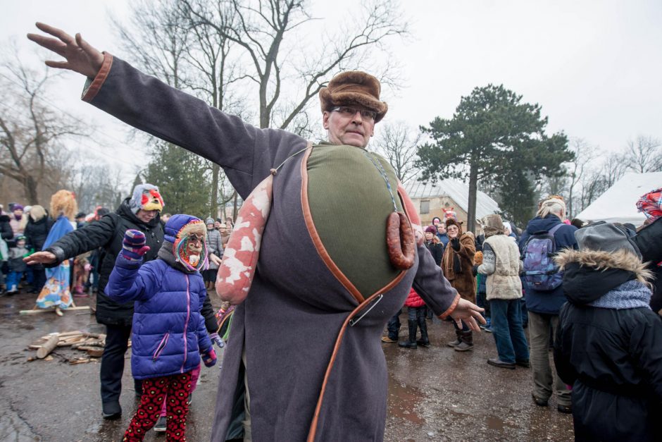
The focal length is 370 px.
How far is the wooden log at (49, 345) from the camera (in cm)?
484.8
